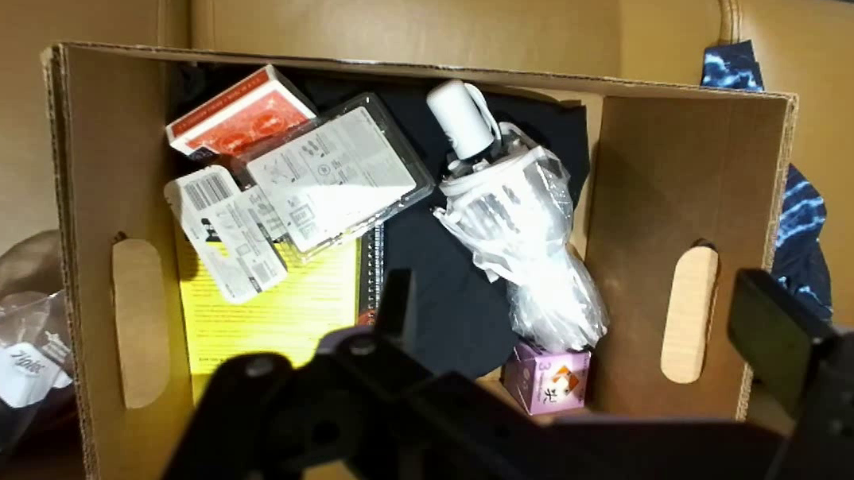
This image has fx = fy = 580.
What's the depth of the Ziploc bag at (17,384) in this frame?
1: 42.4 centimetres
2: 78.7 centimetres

1

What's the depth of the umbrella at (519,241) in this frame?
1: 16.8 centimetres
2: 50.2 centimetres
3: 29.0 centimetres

2

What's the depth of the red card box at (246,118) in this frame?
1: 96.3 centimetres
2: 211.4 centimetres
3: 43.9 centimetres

3

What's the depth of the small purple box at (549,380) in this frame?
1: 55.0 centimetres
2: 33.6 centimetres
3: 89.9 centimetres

1

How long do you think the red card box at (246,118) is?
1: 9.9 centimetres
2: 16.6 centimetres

1

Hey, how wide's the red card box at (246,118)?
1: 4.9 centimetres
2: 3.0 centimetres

1

